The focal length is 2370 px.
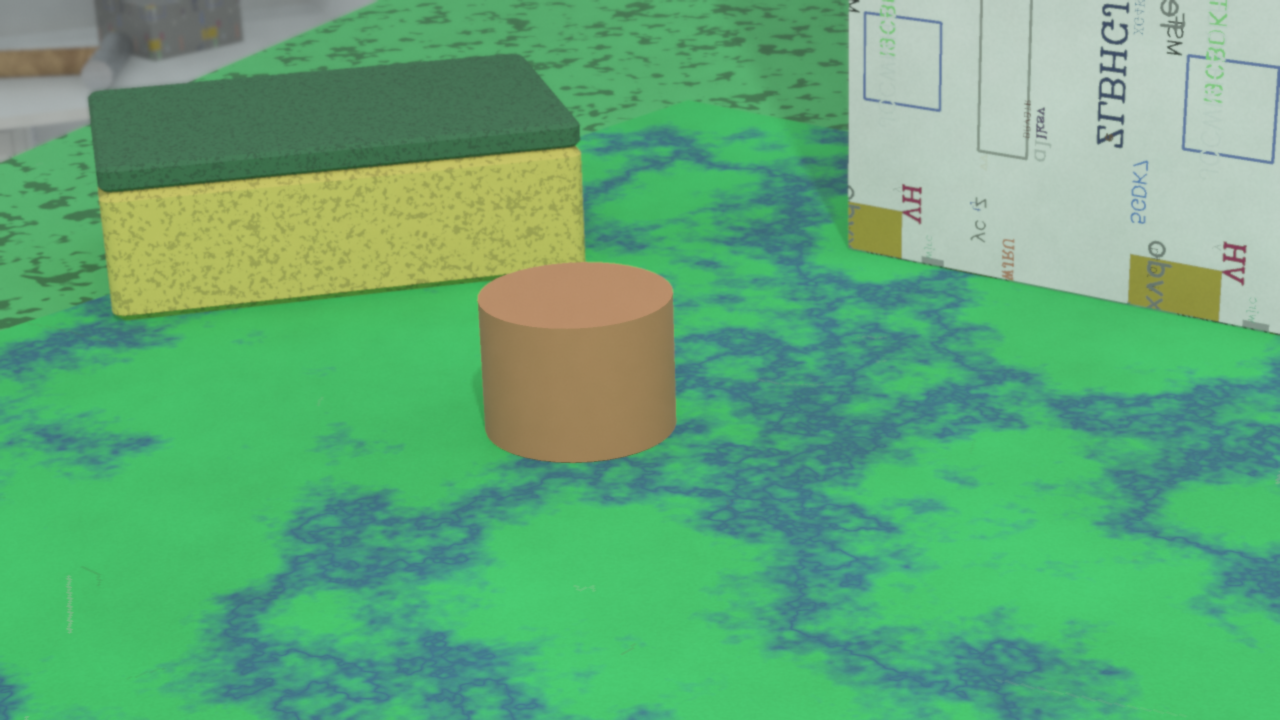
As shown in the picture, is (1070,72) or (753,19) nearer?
(1070,72)

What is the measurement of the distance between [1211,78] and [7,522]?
0.26 metres

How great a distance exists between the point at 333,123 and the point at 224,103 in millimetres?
36

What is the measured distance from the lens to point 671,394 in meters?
0.47

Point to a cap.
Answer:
(578,361)

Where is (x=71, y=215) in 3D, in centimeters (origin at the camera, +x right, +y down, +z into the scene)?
(-14.8, -3.8, 61.9)

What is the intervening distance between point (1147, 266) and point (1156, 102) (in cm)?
3.7

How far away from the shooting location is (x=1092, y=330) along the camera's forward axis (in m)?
0.52

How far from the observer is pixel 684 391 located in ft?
1.61

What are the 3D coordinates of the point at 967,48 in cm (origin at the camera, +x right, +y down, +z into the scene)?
(7.4, -7.0, 53.5)

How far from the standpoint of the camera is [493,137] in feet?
1.79

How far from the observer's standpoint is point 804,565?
1.362 ft

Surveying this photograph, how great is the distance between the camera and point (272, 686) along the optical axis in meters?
0.38

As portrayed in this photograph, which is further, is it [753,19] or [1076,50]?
[753,19]

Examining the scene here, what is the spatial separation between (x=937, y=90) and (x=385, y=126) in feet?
0.42

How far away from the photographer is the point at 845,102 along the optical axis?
0.70 m

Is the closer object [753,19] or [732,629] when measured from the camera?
[732,629]

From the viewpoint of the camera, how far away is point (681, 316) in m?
0.53
